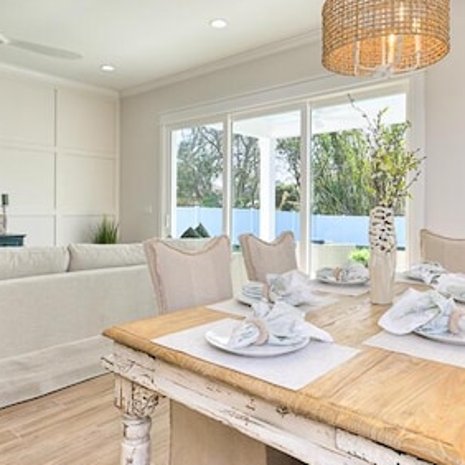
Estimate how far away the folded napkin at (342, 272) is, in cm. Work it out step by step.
Opposite edges: (315, 273), (369, 273)
True span ≈ 25.8 cm
Apparent span = 369 − 315 = 54 px
Focal length ≈ 430 px
Depth = focal length × true span / apparent span = 430 × 25.8 / 54 = 205.4 cm
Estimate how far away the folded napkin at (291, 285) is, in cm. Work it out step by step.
Opposite edges: (268, 296), (316, 296)
True span ≈ 18.5 cm
Apparent span = 316 − 268 = 48 px
Depth = focal length × true span / apparent span = 430 × 18.5 / 48 = 165.7 cm
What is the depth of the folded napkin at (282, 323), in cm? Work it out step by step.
Opposite edges: (249, 342), (332, 338)
True span ≈ 22.0 cm
Apparent span = √((332 − 249)² + (342 − 338)²) = 83 px
Depth = focal length × true span / apparent span = 430 × 22.0 / 83 = 114.0 cm
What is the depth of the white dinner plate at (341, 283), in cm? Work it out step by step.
Opposite edges: (315, 282), (369, 280)
True span ≈ 24.5 cm
Apparent span = √((369 − 315)² + (282 − 280)²) = 54 px
Depth = focal length × true span / apparent span = 430 × 24.5 / 54 = 195.1 cm
